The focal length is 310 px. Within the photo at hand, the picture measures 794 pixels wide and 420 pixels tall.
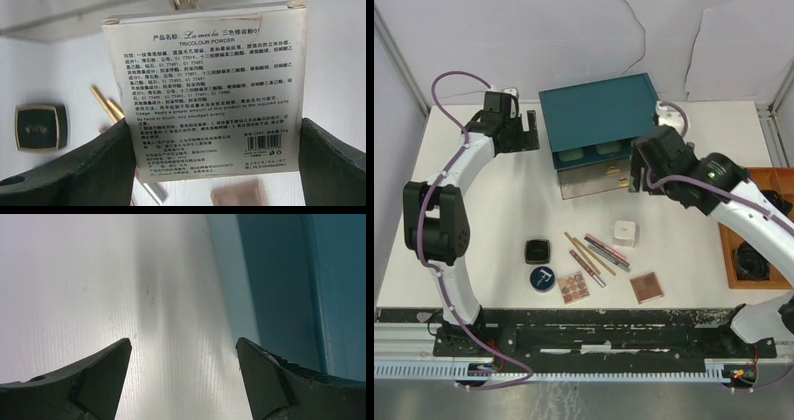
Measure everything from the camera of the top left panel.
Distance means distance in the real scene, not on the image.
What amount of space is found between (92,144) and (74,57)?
0.365m

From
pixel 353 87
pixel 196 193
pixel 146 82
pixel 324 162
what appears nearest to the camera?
pixel 324 162

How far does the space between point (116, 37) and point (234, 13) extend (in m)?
0.045

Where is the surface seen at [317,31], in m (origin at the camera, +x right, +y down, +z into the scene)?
(0.172, -0.092, 0.372)

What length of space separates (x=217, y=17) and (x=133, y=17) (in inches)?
1.25

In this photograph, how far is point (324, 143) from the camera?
0.334 ft

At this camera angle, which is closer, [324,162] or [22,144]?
[324,162]

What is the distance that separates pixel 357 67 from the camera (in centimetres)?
36.5

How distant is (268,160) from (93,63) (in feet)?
1.159

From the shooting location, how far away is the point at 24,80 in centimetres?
46.7

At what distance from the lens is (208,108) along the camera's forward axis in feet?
0.422

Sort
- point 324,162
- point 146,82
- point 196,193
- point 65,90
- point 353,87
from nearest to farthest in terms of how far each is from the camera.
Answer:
point 324,162, point 146,82, point 353,87, point 196,193, point 65,90

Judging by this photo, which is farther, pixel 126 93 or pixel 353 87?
pixel 353 87

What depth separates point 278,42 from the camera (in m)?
0.112

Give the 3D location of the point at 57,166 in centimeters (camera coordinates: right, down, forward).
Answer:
(-3.5, 1.8, 9.2)

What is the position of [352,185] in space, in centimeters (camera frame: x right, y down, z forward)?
(4.6, 2.2, 7.9)

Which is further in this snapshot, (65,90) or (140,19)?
(65,90)

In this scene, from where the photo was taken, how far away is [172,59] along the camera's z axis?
0.393 ft

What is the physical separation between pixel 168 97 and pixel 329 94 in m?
0.315

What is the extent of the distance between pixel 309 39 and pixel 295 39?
11.64 inches

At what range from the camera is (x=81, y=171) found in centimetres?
8.8

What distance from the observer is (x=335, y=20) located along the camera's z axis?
14.40 inches

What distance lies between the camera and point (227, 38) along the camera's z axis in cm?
11.4
